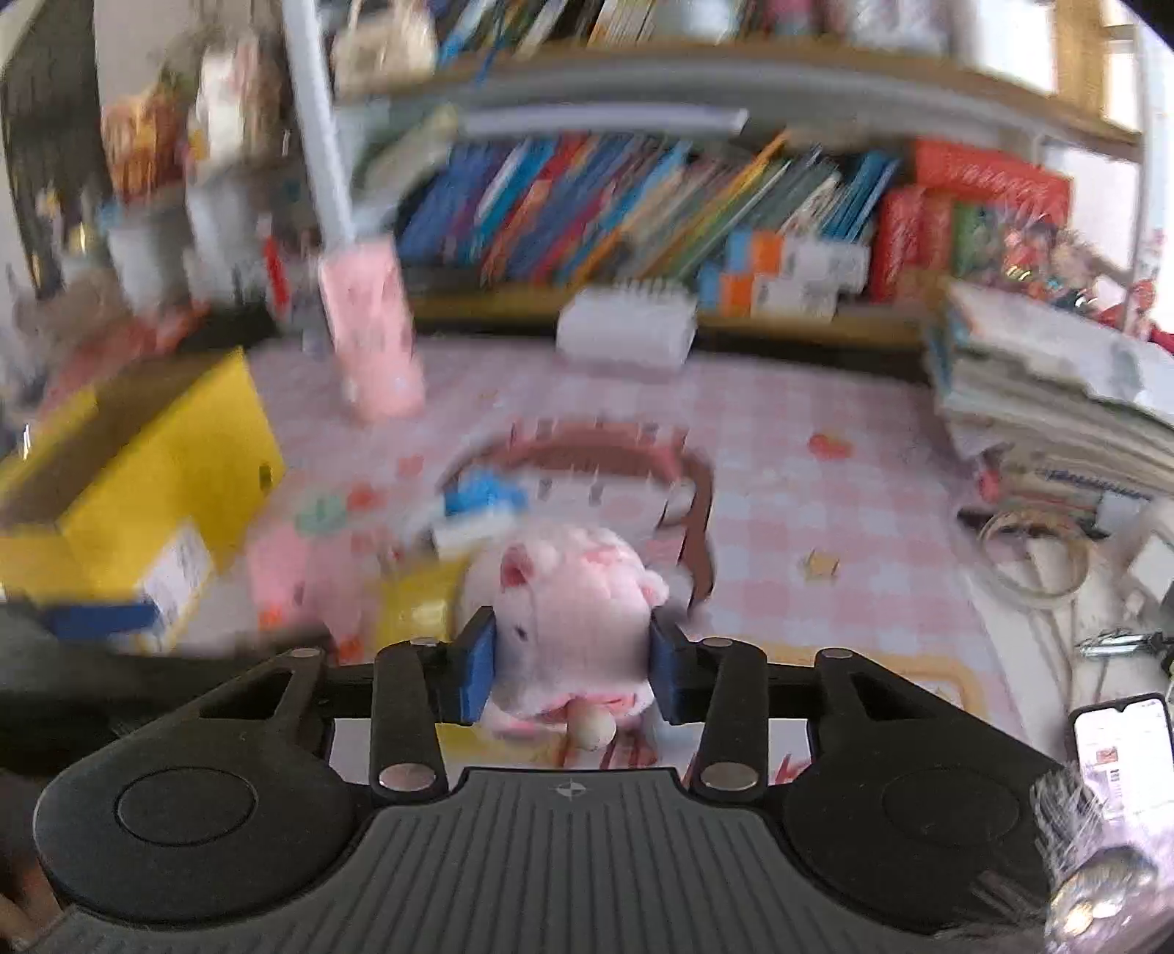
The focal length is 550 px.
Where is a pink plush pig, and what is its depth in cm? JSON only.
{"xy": [572, 597], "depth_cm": 12.0}
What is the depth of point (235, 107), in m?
0.465
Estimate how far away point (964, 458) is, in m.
0.335
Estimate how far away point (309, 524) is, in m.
0.353
